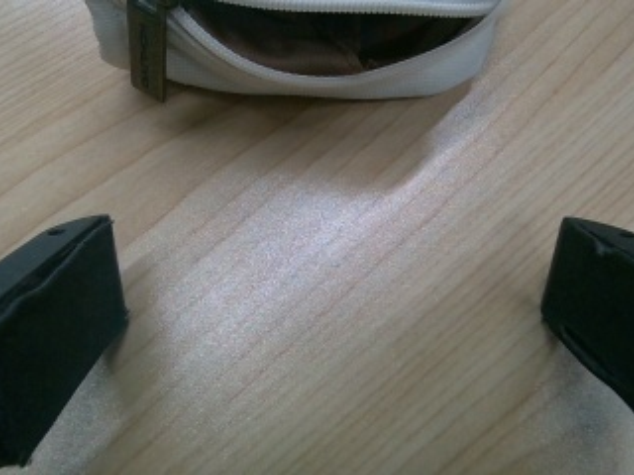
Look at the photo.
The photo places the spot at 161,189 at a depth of 10.7 cm.
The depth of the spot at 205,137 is 11.3 cm.
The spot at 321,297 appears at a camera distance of 9.8 cm.
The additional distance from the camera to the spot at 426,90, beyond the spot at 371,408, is 3.0 cm.
